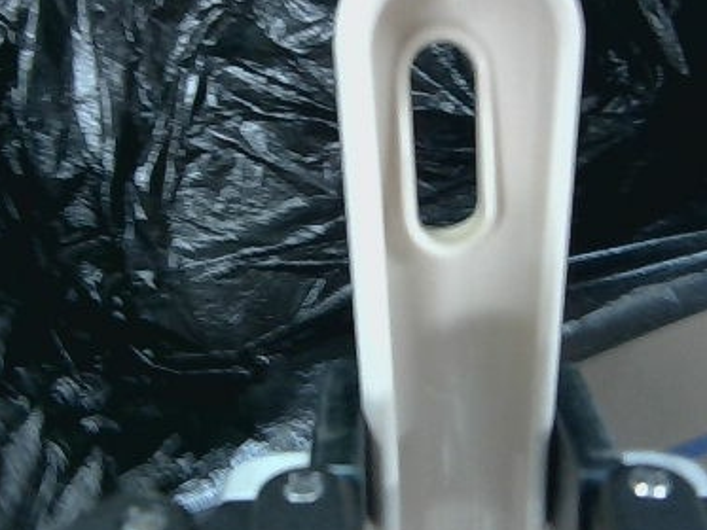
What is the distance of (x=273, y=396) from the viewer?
1.288 feet

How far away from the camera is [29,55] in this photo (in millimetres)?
352

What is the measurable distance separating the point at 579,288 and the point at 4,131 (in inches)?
9.21

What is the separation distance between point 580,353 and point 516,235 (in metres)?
0.177

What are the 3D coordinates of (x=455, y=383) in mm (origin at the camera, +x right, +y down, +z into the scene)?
(18, 20, 153)

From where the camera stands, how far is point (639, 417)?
425 mm

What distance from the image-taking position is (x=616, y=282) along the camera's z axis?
0.318 metres

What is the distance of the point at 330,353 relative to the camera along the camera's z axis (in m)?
0.390

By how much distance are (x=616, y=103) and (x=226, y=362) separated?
200mm

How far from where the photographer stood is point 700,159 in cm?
34.4

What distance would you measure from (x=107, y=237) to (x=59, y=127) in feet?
0.160

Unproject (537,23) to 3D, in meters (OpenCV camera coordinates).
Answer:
(0.025, -0.032, 0.116)

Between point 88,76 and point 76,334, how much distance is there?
106 millimetres

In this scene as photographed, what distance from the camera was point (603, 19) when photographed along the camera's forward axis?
35.5 cm

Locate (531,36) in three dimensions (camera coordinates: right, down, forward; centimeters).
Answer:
(2.4, -3.1, 11.8)

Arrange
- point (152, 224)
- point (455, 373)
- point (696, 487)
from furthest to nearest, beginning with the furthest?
point (152, 224) > point (455, 373) > point (696, 487)

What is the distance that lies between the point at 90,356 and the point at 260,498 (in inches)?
11.19

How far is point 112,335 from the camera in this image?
1.247ft

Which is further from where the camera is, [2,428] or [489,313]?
[2,428]

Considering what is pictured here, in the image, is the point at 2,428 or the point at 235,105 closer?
the point at 2,428

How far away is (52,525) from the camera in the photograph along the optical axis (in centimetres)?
33.9

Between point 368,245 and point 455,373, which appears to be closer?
point 368,245

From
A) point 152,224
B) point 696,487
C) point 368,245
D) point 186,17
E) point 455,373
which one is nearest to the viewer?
point 696,487
